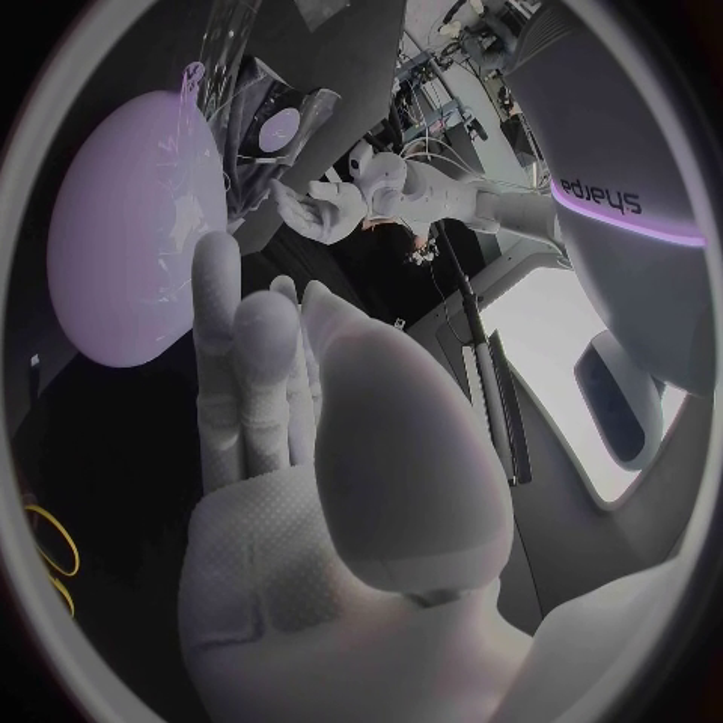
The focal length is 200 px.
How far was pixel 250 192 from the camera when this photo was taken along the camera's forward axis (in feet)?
1.051

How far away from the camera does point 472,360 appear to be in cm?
59.4

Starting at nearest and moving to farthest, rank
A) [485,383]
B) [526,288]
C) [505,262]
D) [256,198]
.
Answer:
[256,198] < [485,383] < [526,288] < [505,262]

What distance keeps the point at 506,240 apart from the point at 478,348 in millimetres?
3148

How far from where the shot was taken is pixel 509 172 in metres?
2.009

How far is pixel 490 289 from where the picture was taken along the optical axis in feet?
8.080

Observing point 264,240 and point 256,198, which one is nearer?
point 256,198

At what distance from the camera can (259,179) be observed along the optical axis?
1.029 ft

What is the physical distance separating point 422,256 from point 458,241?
1447mm

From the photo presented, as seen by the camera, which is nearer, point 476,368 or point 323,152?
point 323,152

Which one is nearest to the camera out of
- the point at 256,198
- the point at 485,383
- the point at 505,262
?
the point at 256,198

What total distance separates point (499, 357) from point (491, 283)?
8.708 ft

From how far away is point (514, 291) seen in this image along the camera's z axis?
6.349 feet

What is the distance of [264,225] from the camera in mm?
525

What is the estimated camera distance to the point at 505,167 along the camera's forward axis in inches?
78.77

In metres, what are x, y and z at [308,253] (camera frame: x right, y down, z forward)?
(-0.523, -0.927, 2.040)

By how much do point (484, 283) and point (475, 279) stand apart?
0.787 ft

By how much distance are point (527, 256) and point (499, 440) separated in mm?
3021

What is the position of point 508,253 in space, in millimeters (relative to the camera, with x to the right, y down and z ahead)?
(2401, -1354, 2500)

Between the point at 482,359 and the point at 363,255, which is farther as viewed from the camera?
the point at 363,255

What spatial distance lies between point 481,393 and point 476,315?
0.726 feet

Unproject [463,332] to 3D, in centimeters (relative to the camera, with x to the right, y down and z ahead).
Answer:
(136.6, -29.3, 237.4)

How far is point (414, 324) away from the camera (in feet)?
10.778
